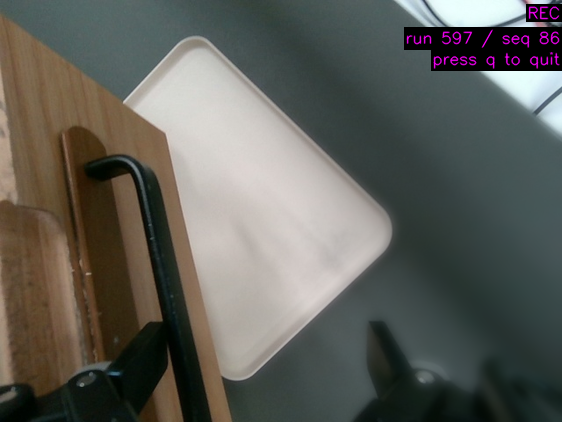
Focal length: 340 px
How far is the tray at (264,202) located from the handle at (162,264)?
27.8 cm.
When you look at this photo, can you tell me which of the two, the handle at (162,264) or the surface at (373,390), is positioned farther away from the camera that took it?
The surface at (373,390).
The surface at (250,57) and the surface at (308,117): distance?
11.7 cm.
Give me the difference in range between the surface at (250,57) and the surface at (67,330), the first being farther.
31.6 cm.
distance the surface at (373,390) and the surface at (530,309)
18.7 cm.
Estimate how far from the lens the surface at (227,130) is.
44.3 cm.
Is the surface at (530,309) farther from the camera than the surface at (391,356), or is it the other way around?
The surface at (530,309).
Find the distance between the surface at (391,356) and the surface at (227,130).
38.3 cm.
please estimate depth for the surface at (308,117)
42.2 cm.
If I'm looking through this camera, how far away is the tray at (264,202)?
42.2 cm.
